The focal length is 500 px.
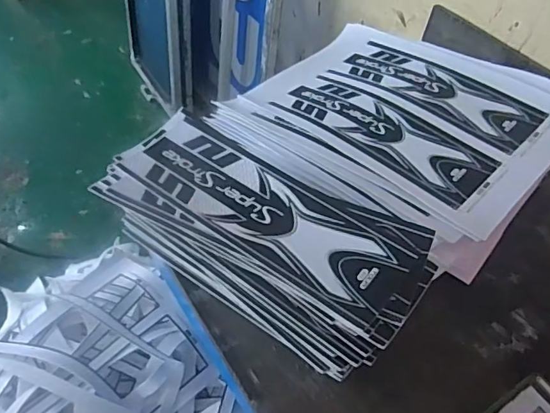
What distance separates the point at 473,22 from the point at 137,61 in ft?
5.85

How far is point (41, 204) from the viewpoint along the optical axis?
209.7 cm

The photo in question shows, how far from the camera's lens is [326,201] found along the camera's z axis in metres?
0.43

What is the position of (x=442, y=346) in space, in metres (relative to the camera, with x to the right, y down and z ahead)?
(0.153, 0.128, 0.452)

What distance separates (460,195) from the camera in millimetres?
497

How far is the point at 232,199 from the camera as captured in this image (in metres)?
0.44

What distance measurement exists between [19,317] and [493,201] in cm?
66.1

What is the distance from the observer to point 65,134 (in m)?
2.36

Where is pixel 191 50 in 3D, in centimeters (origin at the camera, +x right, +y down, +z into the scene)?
(-34.3, -64.1, 210.1)

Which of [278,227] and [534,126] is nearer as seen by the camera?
[278,227]

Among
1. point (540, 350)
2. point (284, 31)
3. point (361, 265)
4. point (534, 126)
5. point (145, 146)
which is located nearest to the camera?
point (361, 265)

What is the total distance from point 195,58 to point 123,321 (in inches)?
64.41

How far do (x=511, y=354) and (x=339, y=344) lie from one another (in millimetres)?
177

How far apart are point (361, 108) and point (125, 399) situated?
1.535 feet

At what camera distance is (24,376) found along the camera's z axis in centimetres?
66.4

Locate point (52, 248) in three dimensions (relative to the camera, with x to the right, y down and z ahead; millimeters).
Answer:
(-855, 162, 2006)

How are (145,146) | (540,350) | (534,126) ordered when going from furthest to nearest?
1. (534,126)
2. (145,146)
3. (540,350)

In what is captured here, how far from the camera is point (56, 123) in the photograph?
97.49 inches

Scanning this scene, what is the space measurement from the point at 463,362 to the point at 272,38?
4.857 ft

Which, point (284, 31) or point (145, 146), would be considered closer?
point (145, 146)

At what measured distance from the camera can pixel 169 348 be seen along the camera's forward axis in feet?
2.26

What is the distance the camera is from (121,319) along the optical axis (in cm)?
69.9

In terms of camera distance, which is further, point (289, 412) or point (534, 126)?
point (534, 126)
